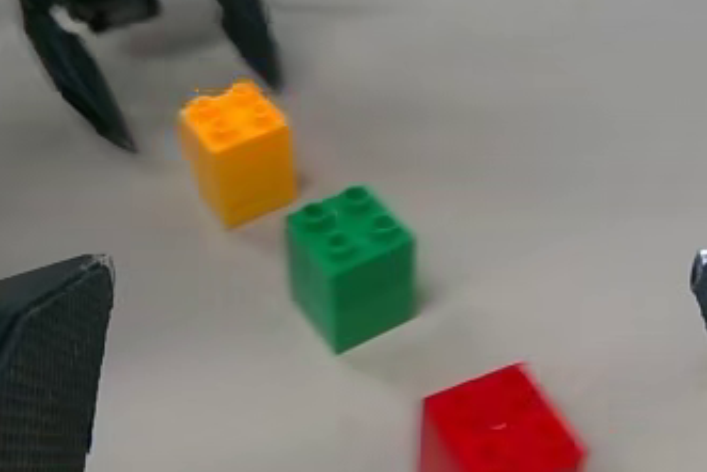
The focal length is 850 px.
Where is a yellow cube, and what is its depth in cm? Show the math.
Location: (233, 131)
Edges: (218, 95), (265, 212)
Span in pixels = sqrt((265 - 218)^2 + (212 - 95)^2) = 126 px
Actual span: about 4.6 cm
Depth = focal length * actual span / span in pixels = 850 * 4.6 / 126 = 31.0 cm
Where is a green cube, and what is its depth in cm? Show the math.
Location: (351, 257)
Edges: (321, 203), (384, 329)
Span in pixels = sqrt((384 - 321)^2 + (329 - 203)^2) = 141 px
Actual span: about 4.5 cm
Depth = focal length * actual span / span in pixels = 850 * 4.5 / 141 = 27.1 cm
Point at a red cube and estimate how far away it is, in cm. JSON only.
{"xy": [503, 460], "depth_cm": 19.5}
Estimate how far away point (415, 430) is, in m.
0.24
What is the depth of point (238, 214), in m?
0.31
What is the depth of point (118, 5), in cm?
37.4
